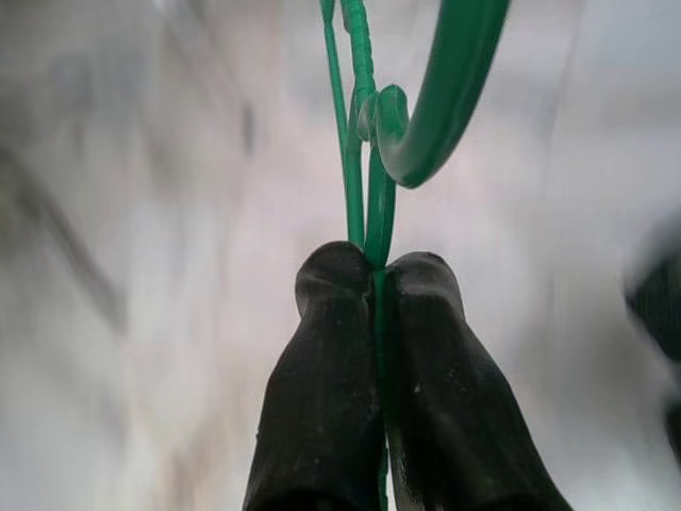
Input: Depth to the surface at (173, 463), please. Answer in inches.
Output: Approximately 29.9 in.
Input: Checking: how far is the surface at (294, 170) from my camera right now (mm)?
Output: Estimated at 850 mm.
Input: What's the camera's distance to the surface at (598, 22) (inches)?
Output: It's about 33.0 in away.
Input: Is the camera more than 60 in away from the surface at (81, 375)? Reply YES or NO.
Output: NO
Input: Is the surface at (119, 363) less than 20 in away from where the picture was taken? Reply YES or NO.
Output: NO
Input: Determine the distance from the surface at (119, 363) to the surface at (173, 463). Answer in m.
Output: Estimated: 0.213 m.
